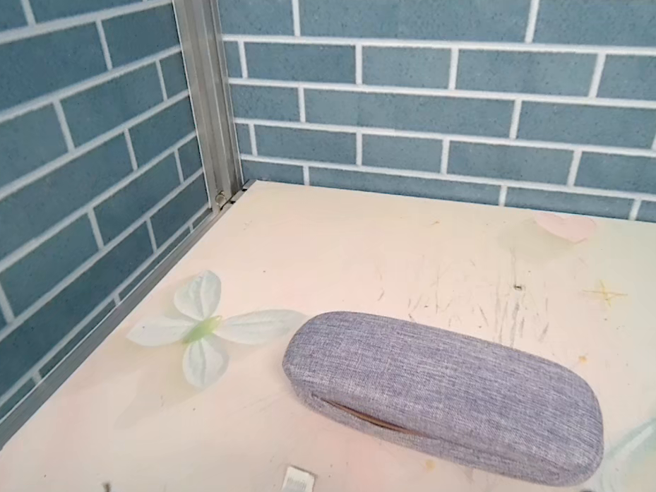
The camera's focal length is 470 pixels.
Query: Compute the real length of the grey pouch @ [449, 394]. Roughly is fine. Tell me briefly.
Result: close to 0.16 m
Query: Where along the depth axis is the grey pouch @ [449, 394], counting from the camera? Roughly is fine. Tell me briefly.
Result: About 0.23 m from the camera.
